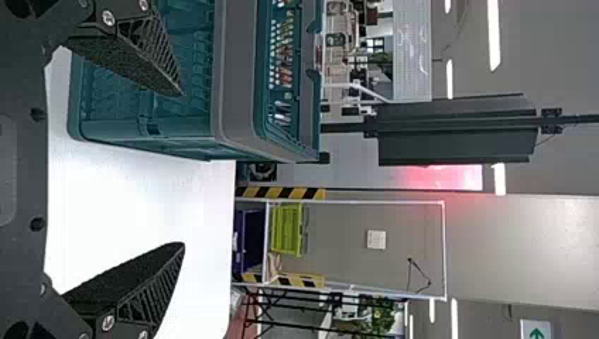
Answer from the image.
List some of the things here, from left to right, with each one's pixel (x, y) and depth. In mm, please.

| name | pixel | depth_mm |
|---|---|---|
| teal plastic crate | [105, 106] | 358 |
| yellow-green plastic crate | [287, 221] | 2006 |

